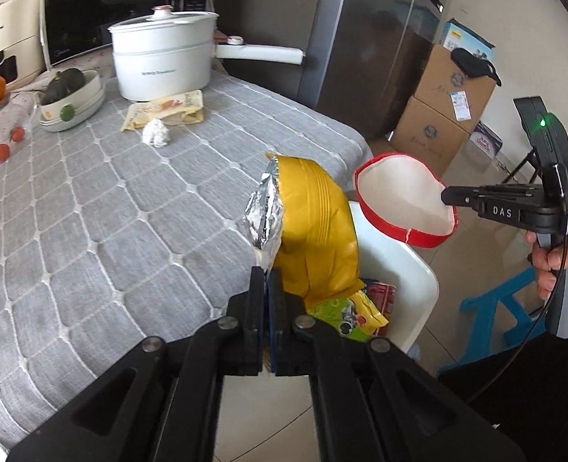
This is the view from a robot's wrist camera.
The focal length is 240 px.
1. Order the yellow foil snack bag near 312,226 and the grey checked tablecloth near 78,210 by distance to the camera: which is closest? Format: JSON
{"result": "yellow foil snack bag"}
2. how about the white trash bin near 410,269, is it farther than 300 millimeters from the camera
Format: JSON
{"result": true}
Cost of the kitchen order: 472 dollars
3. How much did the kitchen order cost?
The kitchen order cost 472 dollars.
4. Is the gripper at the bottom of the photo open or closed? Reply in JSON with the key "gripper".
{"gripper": "closed"}
5. What's the depth to the white pot near 163,59 in mm? Format: JSON
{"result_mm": 308}
6. Range to the crumpled white tissue near 155,135 in mm? Format: JSON
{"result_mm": 296}
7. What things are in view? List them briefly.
White pot, tablecloth, bowl, crumpled tissue, foil bag, bin, red-rimmed lid, cardboard boxes, blue stool, grippers
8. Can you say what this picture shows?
A black gripper holds a yellow and silver foil bag over an open white bin beside a table with a grey patterned cloth, while another gripper device is at the bin's red-rimmed lid.
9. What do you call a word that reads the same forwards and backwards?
A palindrome
